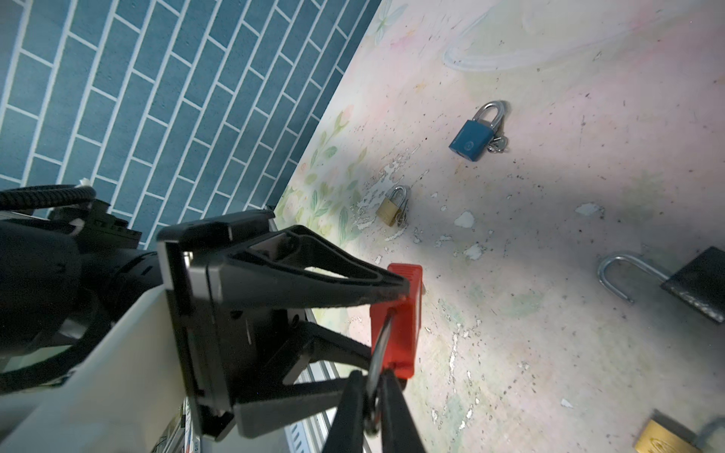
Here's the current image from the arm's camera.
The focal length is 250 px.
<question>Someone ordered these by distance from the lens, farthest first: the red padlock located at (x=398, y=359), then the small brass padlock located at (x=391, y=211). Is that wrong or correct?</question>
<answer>wrong</answer>
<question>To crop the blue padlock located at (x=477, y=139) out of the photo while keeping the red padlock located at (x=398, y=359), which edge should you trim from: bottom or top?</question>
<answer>top</answer>
